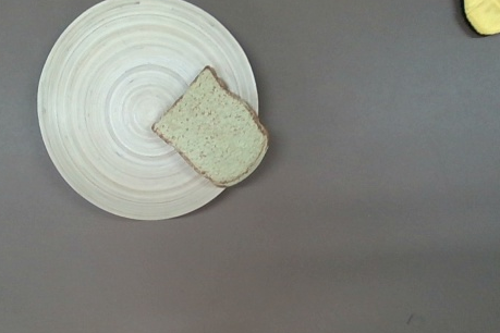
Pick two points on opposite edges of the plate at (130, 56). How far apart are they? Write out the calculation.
Physical span ≈ 30.6 cm
Edges: (100, 206), (186, 2)
Span in the image = √((186 - 100)² + (206 - 2)²) = 221 px
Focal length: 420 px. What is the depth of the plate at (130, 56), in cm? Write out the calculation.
Distance = focal length · physical span / span in the image = 420 · 30.6 / 221 = 58.2 cm
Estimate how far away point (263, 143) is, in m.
0.561
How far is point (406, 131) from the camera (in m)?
0.609
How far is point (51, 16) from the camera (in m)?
0.597
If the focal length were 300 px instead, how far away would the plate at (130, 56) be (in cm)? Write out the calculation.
Distance = focal length · physical span / span in the image = 300 · 30.6 / 221 = 41.5 cm
